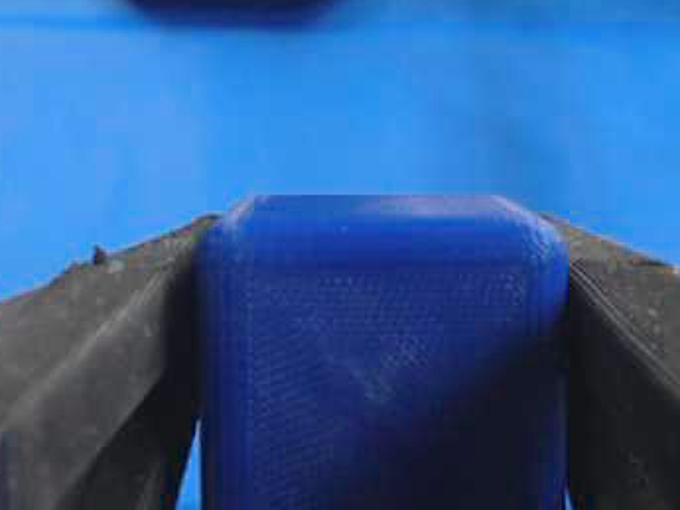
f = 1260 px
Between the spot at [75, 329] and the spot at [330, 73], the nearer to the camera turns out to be the spot at [75, 329].
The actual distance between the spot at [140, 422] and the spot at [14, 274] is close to 38 cm.
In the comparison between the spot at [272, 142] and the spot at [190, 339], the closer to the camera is the spot at [190, 339].
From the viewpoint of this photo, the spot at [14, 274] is 50 cm away.
